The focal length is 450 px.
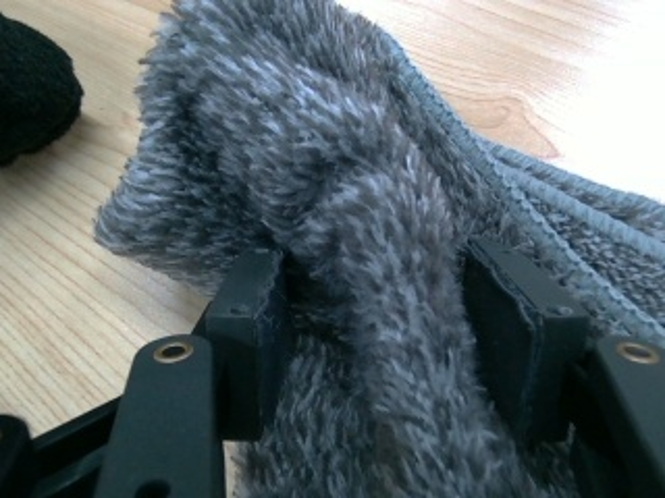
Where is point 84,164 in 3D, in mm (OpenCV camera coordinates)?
(-82, -28, 150)

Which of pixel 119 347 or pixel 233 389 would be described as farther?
pixel 119 347

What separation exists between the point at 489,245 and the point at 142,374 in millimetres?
67

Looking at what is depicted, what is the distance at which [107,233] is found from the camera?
0.095 m

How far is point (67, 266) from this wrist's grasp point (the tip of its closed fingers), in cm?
8.8

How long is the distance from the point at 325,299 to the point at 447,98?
98 millimetres

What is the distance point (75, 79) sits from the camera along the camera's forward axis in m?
0.150

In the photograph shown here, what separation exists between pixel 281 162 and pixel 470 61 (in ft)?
0.364

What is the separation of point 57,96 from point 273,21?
3.54 inches

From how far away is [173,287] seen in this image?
0.408 ft

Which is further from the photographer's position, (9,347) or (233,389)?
(9,347)

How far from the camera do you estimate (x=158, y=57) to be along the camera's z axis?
0.306ft

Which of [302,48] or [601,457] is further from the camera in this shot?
[302,48]

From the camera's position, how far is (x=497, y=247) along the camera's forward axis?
0.298ft

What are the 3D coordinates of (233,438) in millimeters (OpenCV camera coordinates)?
(-15, 30, 71)

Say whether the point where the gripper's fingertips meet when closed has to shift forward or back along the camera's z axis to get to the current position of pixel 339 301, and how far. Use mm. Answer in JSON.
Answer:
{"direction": "back", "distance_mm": 27}

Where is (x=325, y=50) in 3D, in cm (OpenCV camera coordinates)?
(-0.1, -4.1, 9.2)

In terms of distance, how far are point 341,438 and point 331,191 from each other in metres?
0.045

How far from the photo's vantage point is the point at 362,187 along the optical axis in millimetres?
83

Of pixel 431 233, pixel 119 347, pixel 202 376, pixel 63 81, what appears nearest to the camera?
pixel 202 376

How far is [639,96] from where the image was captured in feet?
0.483

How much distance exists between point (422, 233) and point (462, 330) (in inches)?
0.76

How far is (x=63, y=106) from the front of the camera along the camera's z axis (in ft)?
0.476

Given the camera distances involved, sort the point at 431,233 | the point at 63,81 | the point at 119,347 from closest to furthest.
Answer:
the point at 431,233, the point at 119,347, the point at 63,81

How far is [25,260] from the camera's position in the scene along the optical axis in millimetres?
132

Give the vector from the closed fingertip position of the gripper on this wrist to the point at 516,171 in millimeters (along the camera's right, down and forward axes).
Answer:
(37, -27, 4)

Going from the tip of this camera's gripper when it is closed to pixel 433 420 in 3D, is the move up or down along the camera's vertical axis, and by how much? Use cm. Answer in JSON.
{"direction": "down", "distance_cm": 2.2}
